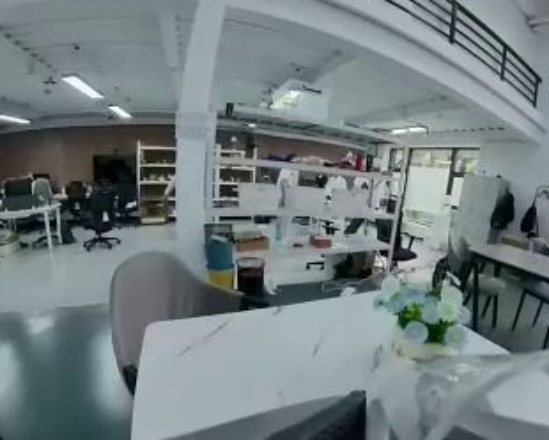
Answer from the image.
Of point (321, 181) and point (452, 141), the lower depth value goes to point (321, 181).
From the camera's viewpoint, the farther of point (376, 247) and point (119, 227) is point (119, 227).
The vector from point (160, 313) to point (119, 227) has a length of 5.3 meters.
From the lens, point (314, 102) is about 2.4 meters away.
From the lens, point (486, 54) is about 2.7 meters away.
